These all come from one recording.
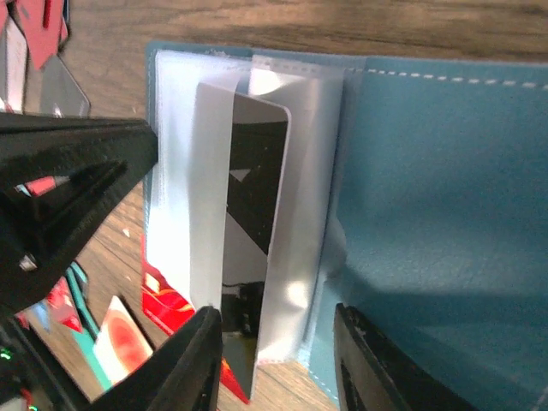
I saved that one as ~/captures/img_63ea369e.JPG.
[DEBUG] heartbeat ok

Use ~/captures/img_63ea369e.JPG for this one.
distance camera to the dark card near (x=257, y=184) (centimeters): 9.1
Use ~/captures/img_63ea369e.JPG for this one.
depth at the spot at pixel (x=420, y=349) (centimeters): 9.3
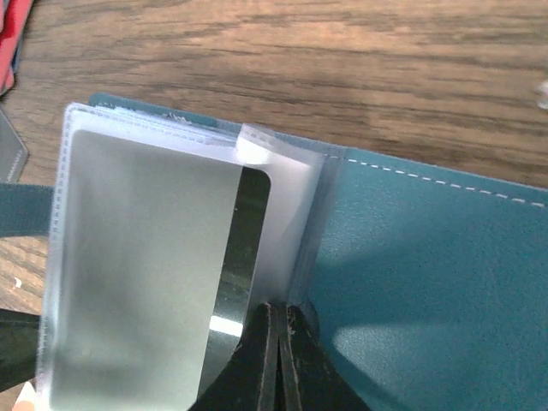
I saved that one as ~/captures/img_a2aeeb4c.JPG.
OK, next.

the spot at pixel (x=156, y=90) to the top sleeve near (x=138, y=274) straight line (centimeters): 7.1
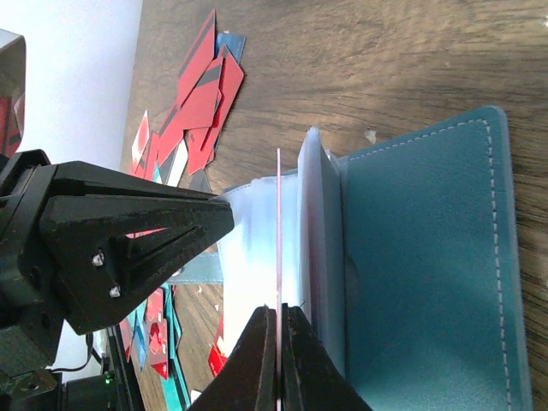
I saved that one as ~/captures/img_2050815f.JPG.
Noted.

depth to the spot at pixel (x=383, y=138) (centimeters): 12.8
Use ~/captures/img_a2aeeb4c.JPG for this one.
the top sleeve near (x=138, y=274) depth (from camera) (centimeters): 8.7
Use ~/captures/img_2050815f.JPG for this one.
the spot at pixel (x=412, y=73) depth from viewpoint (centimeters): 11.9
